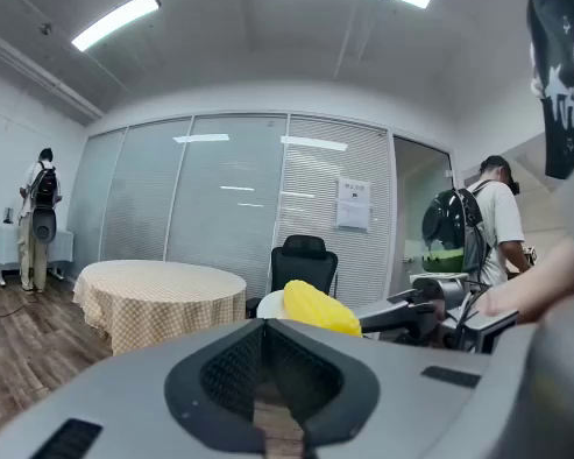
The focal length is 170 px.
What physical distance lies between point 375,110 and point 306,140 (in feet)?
3.23

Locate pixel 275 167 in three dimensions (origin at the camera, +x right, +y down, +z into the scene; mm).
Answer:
(-104, -611, 1671)

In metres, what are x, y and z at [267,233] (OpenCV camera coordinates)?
(-0.180, 0.037, 1.603)

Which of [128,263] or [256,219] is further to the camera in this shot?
[256,219]

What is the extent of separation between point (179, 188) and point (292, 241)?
129.8 centimetres

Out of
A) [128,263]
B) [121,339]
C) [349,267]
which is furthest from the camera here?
[349,267]

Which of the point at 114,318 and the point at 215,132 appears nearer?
the point at 114,318

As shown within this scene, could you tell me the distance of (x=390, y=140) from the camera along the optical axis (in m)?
1.74

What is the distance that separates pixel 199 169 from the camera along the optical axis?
5.379 ft

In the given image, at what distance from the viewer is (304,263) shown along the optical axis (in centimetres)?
138.2

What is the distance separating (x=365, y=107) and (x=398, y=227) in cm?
139.7

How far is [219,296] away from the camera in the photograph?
0.74 meters

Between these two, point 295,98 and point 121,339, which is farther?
point 295,98

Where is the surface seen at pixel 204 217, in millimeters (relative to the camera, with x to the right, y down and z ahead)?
(-803, -125, 1592)

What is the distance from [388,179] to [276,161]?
45.56 inches

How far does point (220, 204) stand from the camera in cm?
161.2

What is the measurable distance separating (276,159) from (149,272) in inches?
57.72

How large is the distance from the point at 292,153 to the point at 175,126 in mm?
1465

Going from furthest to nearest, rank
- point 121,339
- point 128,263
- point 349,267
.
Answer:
point 349,267 > point 128,263 > point 121,339

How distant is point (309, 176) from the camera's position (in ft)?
5.49

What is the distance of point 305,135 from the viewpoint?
5.647ft

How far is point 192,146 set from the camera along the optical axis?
1.67m

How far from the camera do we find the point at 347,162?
1.71 meters
